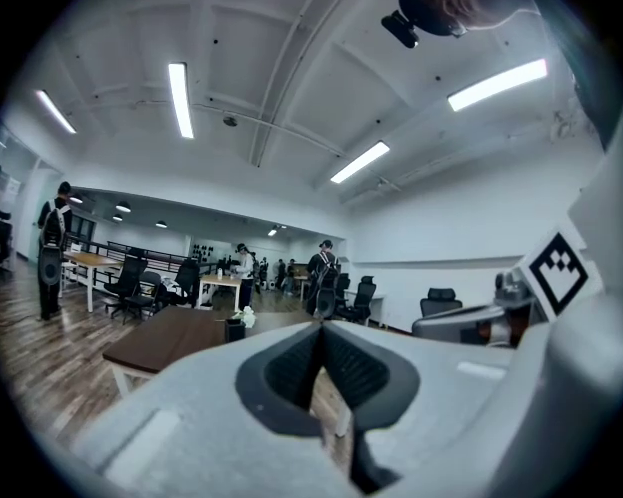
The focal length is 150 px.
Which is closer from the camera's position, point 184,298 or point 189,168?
point 184,298

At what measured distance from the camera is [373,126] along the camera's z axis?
2.005 metres

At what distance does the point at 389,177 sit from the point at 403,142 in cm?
92.2

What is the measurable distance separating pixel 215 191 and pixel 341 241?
3.632 metres

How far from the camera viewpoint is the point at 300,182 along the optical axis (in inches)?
152.28

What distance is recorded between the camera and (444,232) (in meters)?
2.197

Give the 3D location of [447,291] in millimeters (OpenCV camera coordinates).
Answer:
(1759, 559, 1513)

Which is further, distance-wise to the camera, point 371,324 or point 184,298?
point 371,324

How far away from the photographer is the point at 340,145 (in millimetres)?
2565

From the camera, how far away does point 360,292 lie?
3.064 m

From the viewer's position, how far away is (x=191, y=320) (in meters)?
0.819

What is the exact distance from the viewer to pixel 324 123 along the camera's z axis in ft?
6.966

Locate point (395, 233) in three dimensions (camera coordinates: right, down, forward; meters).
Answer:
(1.910, -0.354, 3.152)

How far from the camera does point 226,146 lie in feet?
9.318

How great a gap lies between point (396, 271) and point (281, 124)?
370.7 centimetres

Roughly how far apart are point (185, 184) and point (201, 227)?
8.126 ft

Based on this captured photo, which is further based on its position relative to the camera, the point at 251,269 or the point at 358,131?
the point at 251,269

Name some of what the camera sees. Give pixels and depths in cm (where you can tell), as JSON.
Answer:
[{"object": "table", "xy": [165, 339]}, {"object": "pen holder", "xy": [235, 330], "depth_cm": 66.1}]
